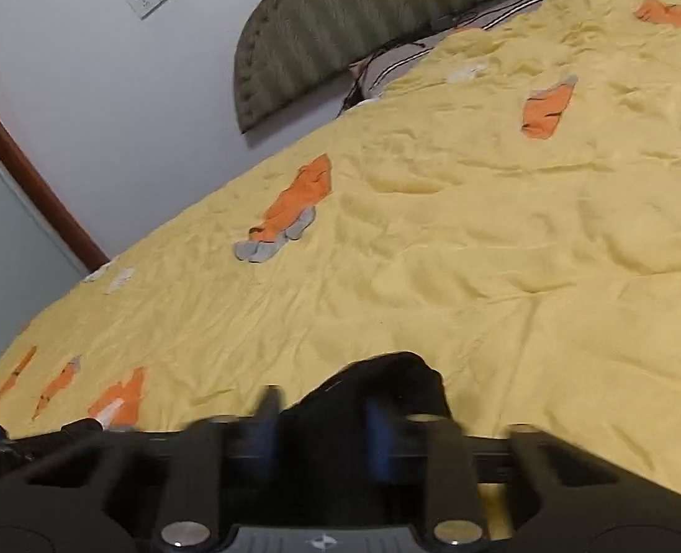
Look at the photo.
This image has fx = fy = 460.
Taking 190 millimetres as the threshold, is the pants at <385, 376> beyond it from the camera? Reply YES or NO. NO
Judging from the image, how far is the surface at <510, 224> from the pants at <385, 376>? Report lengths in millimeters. approximately 137 millimetres
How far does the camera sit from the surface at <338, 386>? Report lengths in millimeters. approximately 150 millimetres
